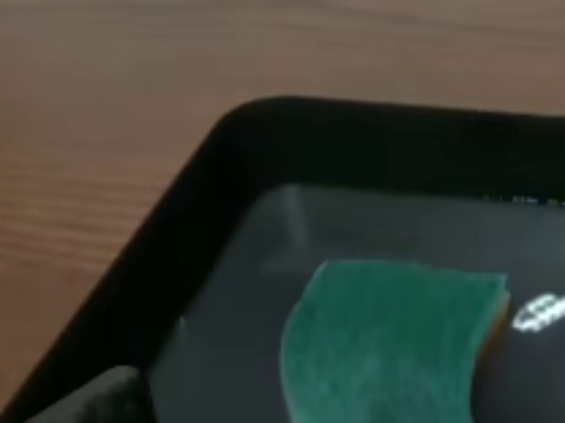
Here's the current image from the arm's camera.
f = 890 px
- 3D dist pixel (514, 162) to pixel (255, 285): 0.115 m.
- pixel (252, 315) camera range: 0.348 m.
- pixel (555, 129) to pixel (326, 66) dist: 0.173 m.
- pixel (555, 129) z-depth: 0.343 m.
